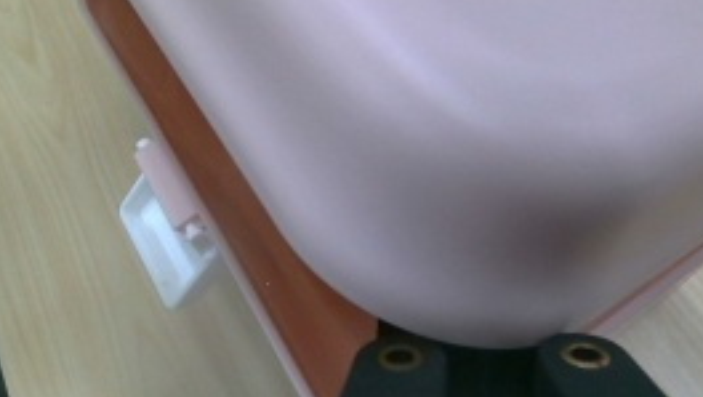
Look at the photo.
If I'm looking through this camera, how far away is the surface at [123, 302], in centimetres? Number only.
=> 31.2
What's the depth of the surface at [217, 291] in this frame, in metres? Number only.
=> 0.303
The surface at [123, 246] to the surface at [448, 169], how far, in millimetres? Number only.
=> 291
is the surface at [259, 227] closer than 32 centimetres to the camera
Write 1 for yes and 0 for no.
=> 1
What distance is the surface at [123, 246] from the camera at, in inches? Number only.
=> 12.9
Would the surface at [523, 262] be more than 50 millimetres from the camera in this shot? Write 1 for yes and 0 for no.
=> 1
